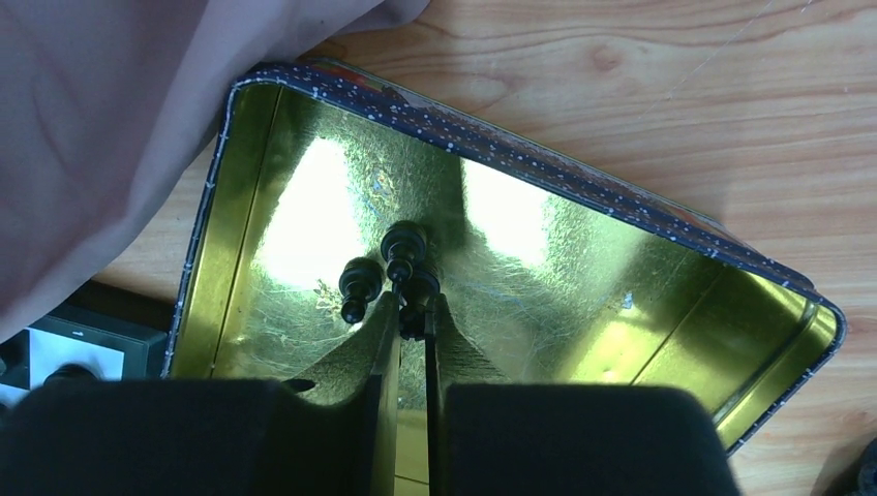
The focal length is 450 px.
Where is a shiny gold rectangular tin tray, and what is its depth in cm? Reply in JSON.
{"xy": [607, 289], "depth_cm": 16.9}
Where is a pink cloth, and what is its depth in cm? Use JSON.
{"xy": [120, 71], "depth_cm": 9.7}
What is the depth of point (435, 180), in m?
0.150
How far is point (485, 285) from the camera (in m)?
0.169
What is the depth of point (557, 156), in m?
0.148
